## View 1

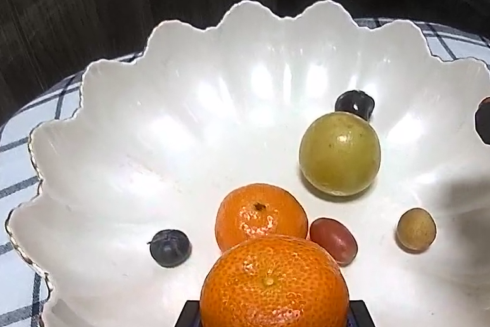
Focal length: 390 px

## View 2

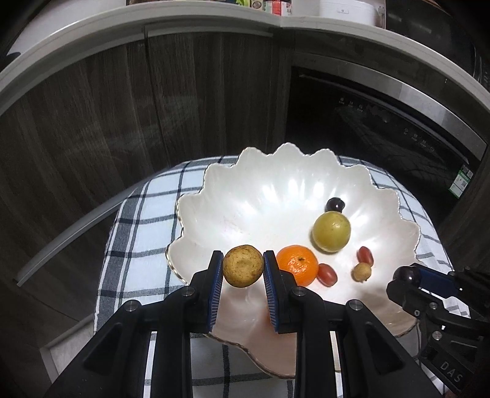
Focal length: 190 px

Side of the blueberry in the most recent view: right.
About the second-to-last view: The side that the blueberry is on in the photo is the left.
